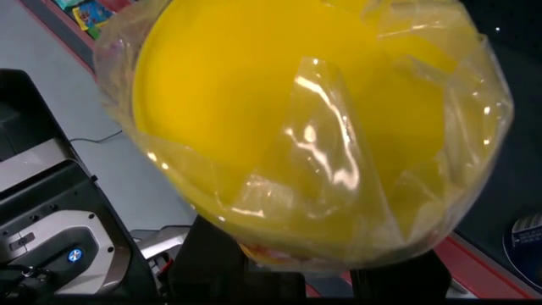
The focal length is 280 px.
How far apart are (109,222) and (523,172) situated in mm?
515

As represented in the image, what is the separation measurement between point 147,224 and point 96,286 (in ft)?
2.995

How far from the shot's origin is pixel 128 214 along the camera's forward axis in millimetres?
1227

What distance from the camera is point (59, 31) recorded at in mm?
1665

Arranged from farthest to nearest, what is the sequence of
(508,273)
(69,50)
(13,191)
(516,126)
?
1. (69,50)
2. (13,191)
3. (516,126)
4. (508,273)

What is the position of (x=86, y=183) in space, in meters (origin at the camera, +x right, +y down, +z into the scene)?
(-0.284, 0.046, 0.429)

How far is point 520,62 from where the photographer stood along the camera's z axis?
371 millimetres

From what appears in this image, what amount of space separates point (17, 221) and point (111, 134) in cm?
113.5

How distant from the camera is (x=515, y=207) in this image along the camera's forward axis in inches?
10.67

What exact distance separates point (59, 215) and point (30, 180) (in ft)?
0.219

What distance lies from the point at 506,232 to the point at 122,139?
58.91 inches

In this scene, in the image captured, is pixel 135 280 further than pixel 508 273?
Yes

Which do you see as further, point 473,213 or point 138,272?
point 138,272

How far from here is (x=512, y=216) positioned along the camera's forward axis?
0.266 meters

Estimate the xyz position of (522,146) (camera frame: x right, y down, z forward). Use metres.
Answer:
(0.277, -0.008, 0.306)

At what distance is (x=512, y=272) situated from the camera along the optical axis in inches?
9.53

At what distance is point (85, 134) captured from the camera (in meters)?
1.424

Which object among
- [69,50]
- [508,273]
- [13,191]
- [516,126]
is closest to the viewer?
[508,273]

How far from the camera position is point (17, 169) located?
39.6cm

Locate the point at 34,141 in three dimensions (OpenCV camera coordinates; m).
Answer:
(-0.364, -0.018, 0.427)

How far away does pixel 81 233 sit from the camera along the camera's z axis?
0.385m

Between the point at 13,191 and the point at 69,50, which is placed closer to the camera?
the point at 13,191

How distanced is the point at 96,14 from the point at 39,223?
91.7 centimetres
